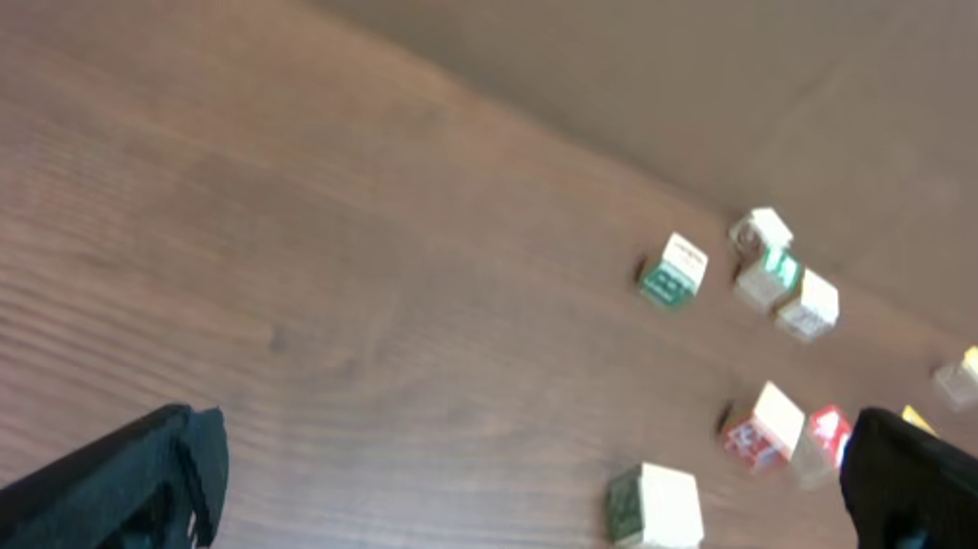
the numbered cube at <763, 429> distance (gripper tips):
295 mm
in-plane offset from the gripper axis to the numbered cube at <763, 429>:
139 mm to the right, 181 mm down
